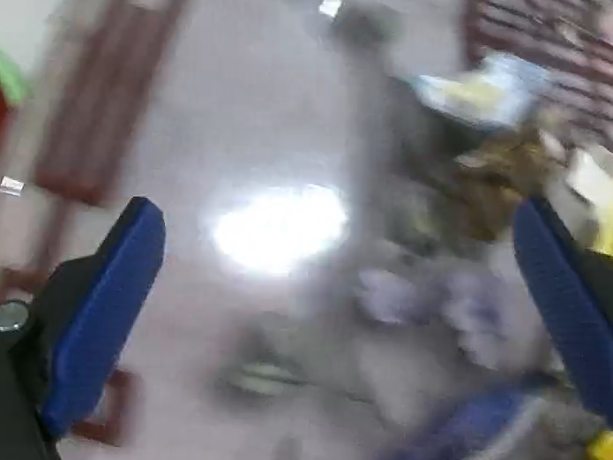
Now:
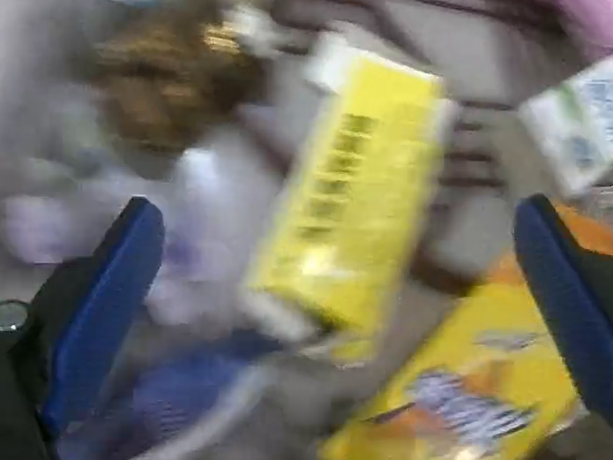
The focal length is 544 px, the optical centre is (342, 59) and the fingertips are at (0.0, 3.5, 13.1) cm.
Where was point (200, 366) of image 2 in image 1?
[497, 399]
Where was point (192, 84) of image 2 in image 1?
[521, 191]
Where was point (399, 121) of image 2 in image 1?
out of view
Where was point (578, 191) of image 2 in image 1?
out of view
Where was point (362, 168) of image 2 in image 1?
out of view
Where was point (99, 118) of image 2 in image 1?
[429, 209]
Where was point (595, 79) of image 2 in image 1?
out of view
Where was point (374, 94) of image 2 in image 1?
out of view
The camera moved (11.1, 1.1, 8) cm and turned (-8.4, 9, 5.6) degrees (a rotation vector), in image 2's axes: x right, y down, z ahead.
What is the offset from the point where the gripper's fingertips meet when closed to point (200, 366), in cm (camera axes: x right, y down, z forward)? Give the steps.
In image 1: (497, 399)
Lens distortion: too large to triangulate
Depth by eye ≈ 18.1 cm
Right of the camera ≈ -5.5 cm
Down from the camera ≈ 11.9 cm
From the fingertips = (right, down, depth) - fingertips = (-5.5, 11.9, 18.1) - (0.0, 3.5, 13.1) = (-5.5, 8.4, 5.0) cm
Is that point where the fingertips would close? no
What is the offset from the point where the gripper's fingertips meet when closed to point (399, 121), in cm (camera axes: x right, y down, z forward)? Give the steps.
In image 1: out of view, so can't triangulate
Depth by eye ≈ 21.2 cm
Right of the camera = (x - centre x) * depth / focal length = (399 - 342) * 21.2 / 544 = 2.2 cm
Down from the camera = (y - centre y) * depth / focal length = (121 - 59) * 21.2 / 544 = 2.4 cm
From the fingertips = (right, down, depth) - fingertips = (2.2, 2.4, 21.2) - (0.0, 3.5, 13.1) = (2.2, -1.1, 8.1) cm
Is that point where the fingertips would close? no
